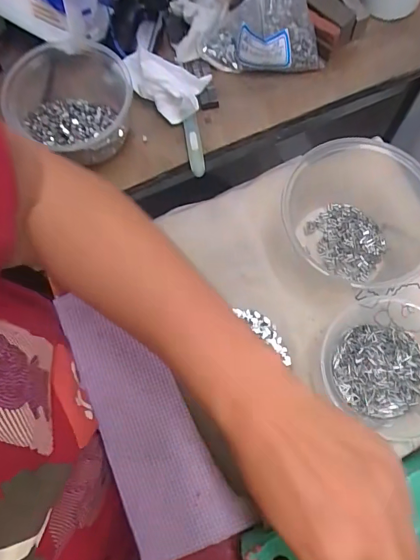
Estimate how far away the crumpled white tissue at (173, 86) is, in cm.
39.2
